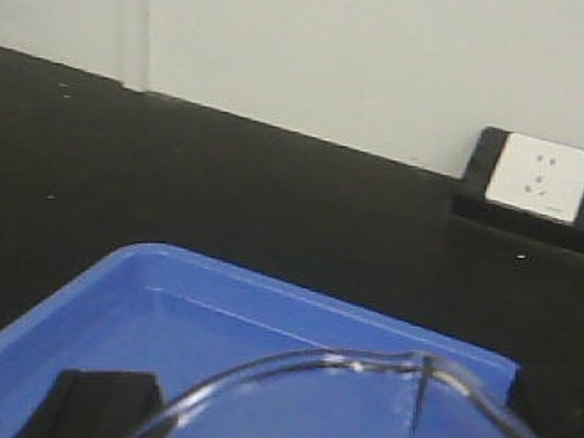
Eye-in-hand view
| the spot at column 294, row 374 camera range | 111 mm. |
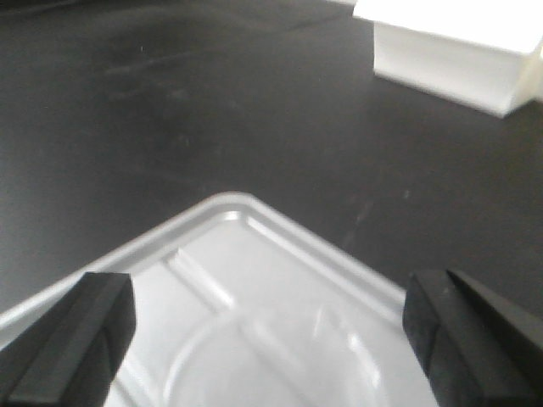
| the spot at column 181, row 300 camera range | 172 mm. |
